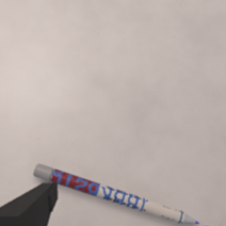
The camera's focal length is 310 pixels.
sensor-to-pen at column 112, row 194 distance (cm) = 22.2
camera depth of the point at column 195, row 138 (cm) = 25.1
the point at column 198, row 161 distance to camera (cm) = 24.7
